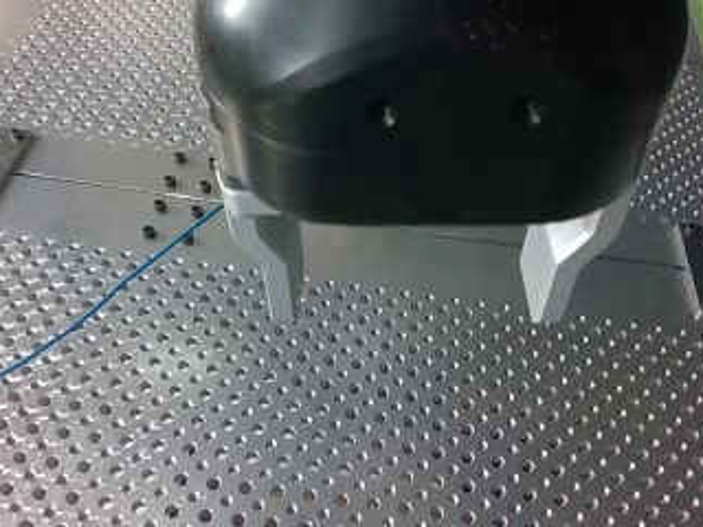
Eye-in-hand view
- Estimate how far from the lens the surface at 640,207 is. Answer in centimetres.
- Close to 60.9 centimetres.
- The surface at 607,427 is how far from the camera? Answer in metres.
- Roughly 0.462 metres.
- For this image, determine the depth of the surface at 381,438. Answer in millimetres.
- Depth: 442 millimetres.
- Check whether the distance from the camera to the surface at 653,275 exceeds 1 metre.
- No.
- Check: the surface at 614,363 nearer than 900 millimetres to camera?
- Yes.
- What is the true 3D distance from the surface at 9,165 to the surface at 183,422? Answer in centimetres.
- About 28.8 centimetres.
